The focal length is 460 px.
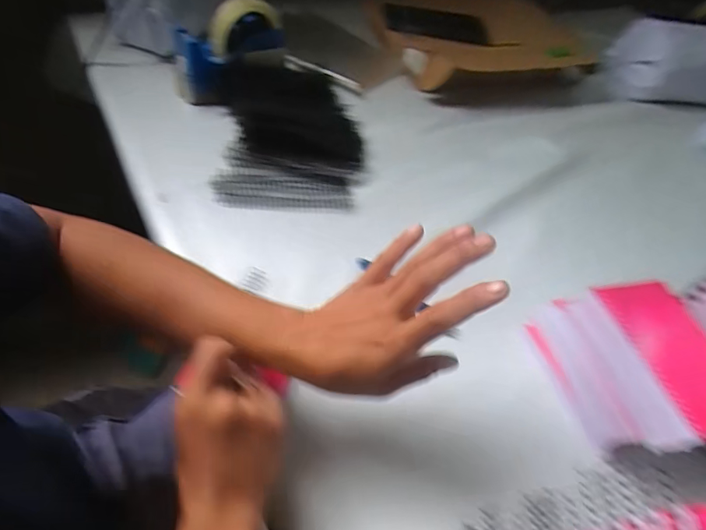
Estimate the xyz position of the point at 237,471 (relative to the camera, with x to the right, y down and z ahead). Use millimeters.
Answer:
(-71, 126, 273)

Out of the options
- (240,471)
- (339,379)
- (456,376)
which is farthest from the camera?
(456,376)

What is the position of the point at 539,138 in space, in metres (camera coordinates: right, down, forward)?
(0.269, -0.185, 0.694)

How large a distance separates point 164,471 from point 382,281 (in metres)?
0.318

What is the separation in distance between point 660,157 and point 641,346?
487 mm

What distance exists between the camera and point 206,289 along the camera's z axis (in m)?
0.331

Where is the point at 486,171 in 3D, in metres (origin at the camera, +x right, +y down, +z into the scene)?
(0.179, -0.127, 0.640)

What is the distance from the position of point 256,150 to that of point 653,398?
47.8 cm

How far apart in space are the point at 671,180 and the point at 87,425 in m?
0.844

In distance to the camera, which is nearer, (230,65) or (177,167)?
(177,167)

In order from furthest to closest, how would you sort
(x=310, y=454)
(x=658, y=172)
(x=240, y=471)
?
1. (x=658, y=172)
2. (x=310, y=454)
3. (x=240, y=471)

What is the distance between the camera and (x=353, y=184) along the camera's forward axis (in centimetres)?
58.1

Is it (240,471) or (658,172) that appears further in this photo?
(658,172)

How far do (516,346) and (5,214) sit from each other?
1.481ft

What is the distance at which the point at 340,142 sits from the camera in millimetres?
611

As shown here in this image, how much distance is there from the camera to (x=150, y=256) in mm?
333

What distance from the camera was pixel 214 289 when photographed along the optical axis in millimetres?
334

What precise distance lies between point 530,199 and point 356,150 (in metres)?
0.234

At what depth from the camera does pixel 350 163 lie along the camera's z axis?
59.5 centimetres

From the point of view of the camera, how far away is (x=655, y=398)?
36.9 centimetres

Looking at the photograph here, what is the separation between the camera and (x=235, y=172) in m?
0.554

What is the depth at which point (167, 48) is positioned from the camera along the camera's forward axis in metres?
0.664

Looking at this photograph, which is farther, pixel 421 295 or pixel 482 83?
pixel 482 83
